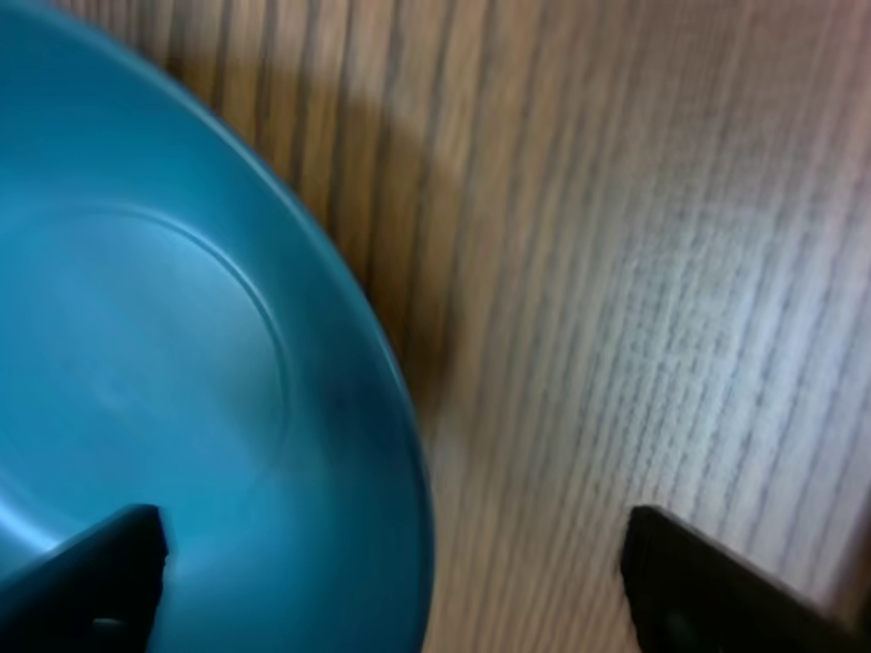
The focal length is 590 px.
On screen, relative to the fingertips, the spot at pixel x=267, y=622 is lower.
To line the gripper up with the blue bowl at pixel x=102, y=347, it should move 73 millimetres left and 3 millimetres up.
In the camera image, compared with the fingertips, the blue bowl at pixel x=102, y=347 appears higher.
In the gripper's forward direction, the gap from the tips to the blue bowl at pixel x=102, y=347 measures 62 millimetres.
